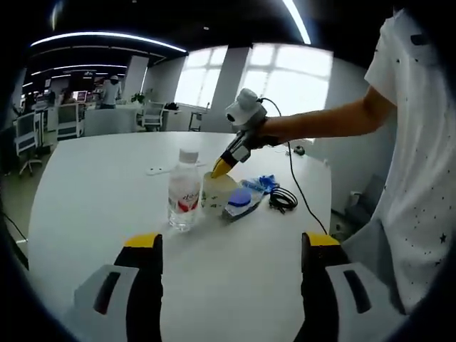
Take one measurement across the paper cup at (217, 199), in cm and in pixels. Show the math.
True span ≈ 9.1 cm
Endpoints: (214, 216), (222, 176)
Span in pixels = √((222 − 214)² + (216 − 176)²) = 41 px
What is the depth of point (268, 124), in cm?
29.8
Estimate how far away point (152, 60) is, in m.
4.337
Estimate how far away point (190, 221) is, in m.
0.283
